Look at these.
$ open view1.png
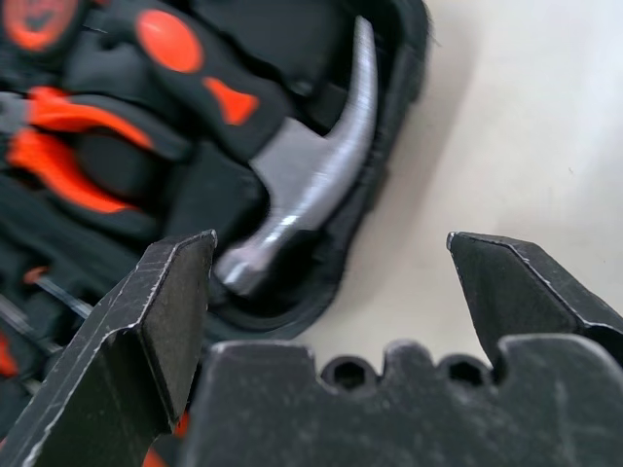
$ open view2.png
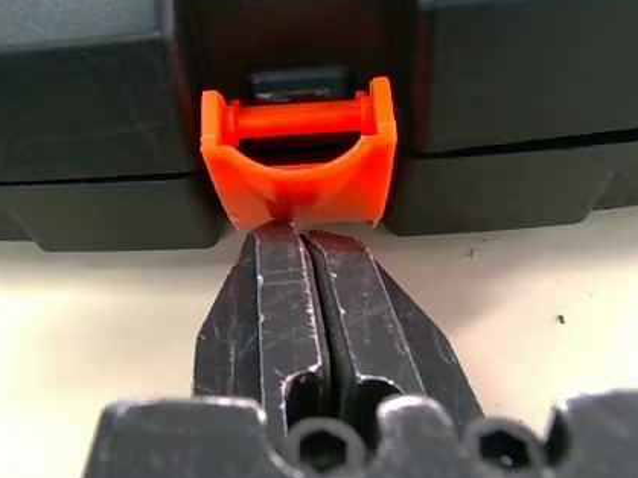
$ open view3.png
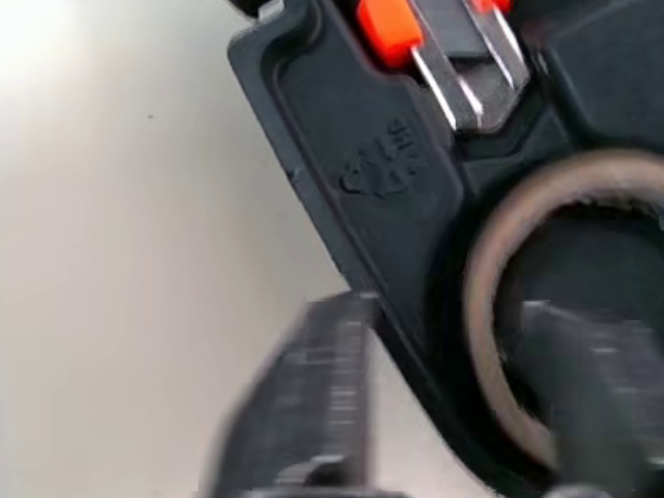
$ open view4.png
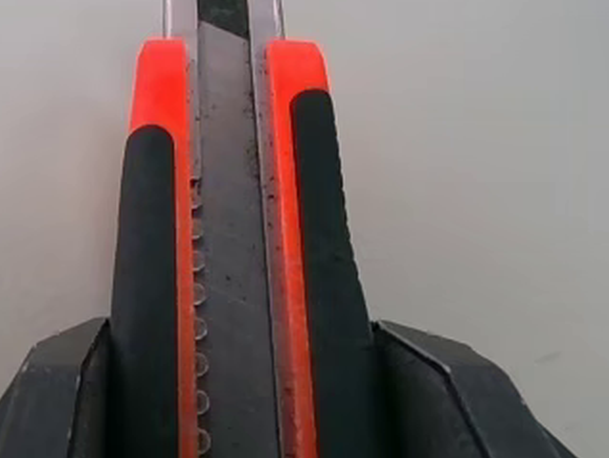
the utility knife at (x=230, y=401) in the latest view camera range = 8.0 cm.
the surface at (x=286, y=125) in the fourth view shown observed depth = 10.0 cm.
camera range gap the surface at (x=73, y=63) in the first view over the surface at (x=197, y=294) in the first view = 8.4 cm.
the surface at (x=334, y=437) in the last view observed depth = 7.7 cm.
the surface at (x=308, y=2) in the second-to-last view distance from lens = 12.2 cm.
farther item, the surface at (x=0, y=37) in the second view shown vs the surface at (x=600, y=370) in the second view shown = The surface at (x=600, y=370) in the second view shown.
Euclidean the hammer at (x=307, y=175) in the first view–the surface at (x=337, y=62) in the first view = 4.4 cm.
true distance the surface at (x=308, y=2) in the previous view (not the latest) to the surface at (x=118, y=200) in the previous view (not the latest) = 6.8 cm.
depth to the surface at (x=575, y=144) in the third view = 11.5 cm.
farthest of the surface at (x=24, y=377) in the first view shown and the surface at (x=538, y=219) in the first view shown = The surface at (x=24, y=377) in the first view shown.
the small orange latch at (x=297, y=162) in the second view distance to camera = 9.5 cm.
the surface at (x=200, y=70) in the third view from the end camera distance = 9.3 cm.
